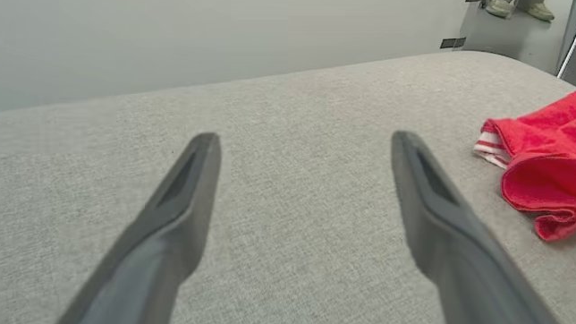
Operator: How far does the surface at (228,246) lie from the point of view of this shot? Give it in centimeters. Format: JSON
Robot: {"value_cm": 23.8}
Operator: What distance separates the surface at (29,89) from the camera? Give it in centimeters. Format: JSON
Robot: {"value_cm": 53.2}
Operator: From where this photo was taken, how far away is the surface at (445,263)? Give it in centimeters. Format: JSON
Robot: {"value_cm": 7.8}
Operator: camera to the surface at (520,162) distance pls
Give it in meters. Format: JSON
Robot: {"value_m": 0.301}
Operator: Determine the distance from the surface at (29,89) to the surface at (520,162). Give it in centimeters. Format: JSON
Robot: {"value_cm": 54.4}
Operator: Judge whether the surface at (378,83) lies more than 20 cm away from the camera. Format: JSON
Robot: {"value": true}
